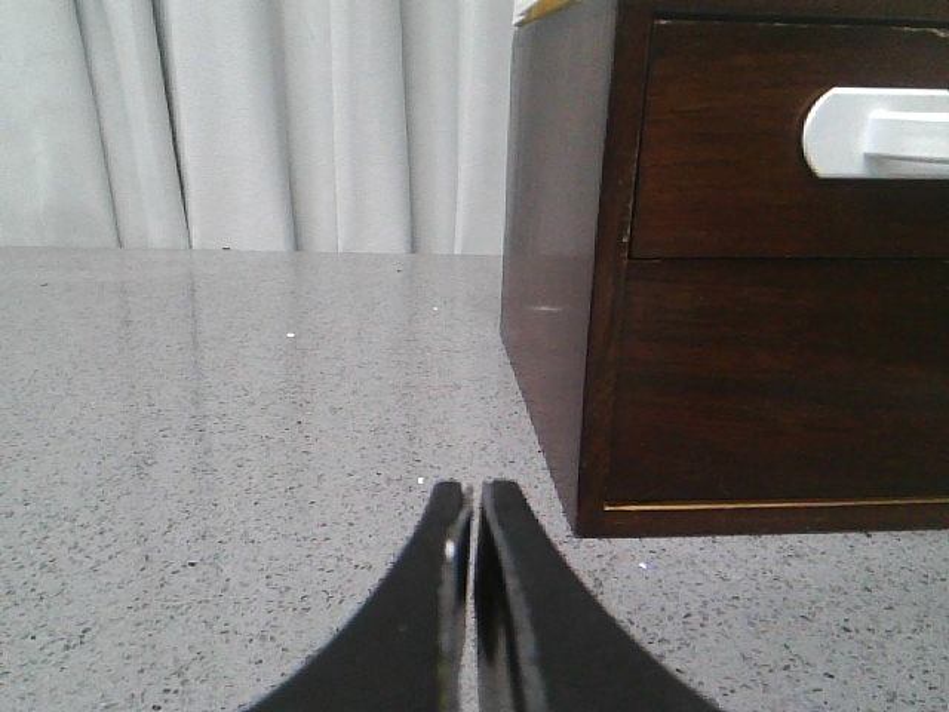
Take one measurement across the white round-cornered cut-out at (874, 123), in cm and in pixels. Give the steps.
Real size ≈ 3.0 cm
Edge pixels: (874, 88), (874, 178)
Size in the image = 178 − 88 = 90 px
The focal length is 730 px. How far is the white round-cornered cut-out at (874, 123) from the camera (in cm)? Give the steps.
Distance from the camera = focal length × real size ÷ size in the image = 730 × 3.0 ÷ 90 = 24.3 cm
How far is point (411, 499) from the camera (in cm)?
32.6
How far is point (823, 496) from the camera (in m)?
0.30
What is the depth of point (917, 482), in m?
0.30
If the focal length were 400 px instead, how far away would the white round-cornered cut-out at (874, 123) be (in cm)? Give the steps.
Distance from the camera = focal length × real size ÷ size in the image = 400 × 3.0 ÷ 90 = 13.3 cm
